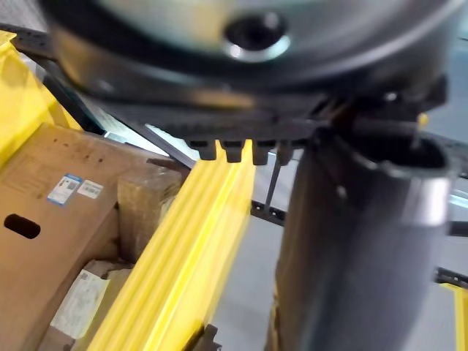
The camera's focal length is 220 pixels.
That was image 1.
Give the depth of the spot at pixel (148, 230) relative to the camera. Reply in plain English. Approximately 45.9 centimetres.
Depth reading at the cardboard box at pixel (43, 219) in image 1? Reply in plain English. Its depth is about 43.0 centimetres.
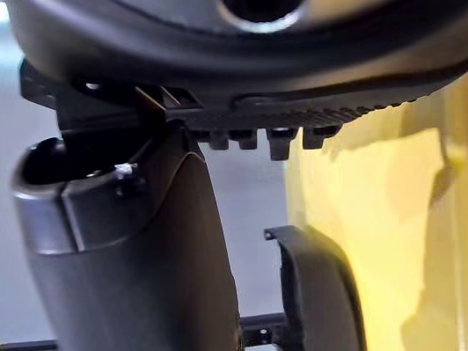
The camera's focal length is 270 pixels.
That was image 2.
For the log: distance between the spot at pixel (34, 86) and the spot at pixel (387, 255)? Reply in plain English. Straight line: 16.5 centimetres.
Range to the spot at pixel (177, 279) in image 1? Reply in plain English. Its depth is about 19.7 centimetres.
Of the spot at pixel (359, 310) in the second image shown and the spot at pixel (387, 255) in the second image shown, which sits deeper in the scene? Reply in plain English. The spot at pixel (359, 310) in the second image shown sits farther back.
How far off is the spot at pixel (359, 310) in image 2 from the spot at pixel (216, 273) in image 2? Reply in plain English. Looks like 14.8 centimetres.
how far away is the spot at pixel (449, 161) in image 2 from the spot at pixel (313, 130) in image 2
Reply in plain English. About 5.0 centimetres apart.
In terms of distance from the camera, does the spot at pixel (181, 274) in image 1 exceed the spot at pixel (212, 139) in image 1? Yes.
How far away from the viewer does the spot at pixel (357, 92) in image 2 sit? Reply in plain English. About 6.3 centimetres from the camera.
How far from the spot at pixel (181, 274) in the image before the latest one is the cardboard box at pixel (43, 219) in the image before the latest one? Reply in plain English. About 41.1 centimetres apart.
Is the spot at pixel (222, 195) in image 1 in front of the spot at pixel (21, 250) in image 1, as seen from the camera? Yes.
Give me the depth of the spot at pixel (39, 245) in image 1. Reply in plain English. Depth: 41.0 centimetres.
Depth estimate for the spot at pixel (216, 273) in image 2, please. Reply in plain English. It's about 8.4 centimetres away.
